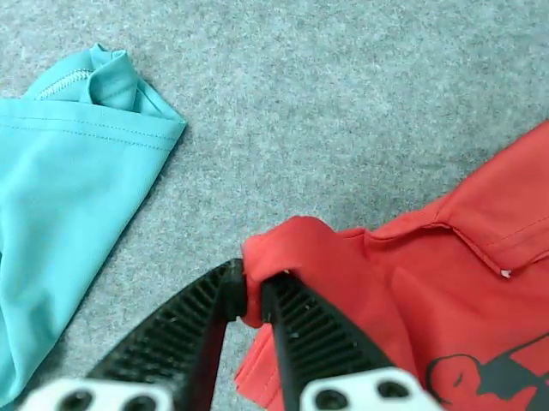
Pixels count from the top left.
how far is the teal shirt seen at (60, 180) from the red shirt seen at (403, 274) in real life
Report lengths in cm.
18.8 cm
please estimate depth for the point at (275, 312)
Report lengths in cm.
10.6 cm
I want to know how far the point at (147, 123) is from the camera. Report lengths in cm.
22.3 cm
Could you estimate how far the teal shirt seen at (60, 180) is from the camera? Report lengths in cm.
21.7 cm
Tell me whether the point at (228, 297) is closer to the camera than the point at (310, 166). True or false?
true
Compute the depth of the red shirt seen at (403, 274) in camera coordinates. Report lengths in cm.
19.0 cm
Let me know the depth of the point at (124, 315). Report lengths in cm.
22.2 cm
